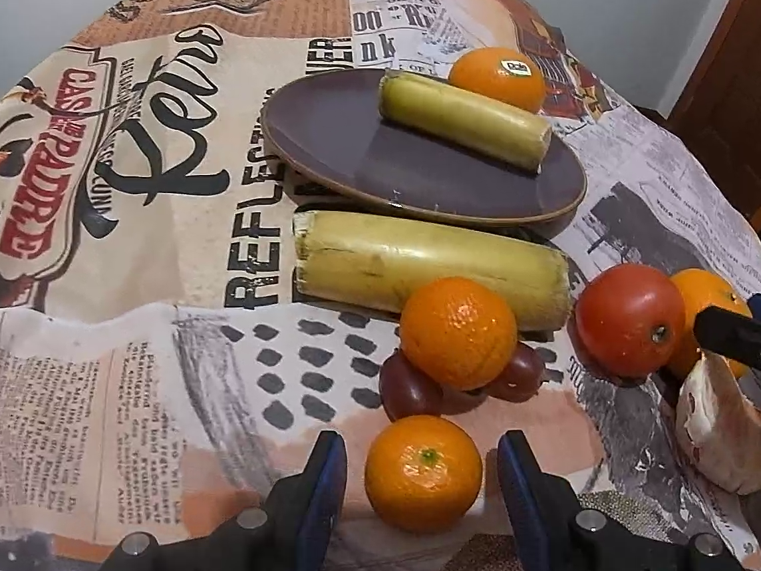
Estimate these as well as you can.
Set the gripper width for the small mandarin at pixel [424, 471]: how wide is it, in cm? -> ~3.3 cm
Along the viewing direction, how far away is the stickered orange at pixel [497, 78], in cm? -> ~21.9 cm
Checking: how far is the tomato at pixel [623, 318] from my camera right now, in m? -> ~0.144 m
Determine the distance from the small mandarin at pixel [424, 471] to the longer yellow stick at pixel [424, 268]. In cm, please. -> ~7.1 cm
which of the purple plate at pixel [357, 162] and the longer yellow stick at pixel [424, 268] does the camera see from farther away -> the purple plate
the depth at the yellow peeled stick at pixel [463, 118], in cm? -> ~21.4 cm
